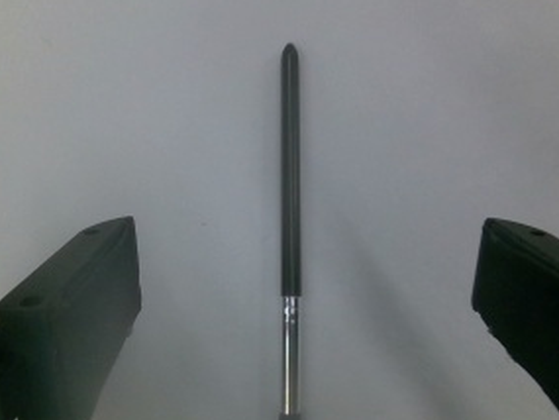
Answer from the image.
<question>the depth at the pen?</question>
<answer>That's 16.4 cm.</answer>
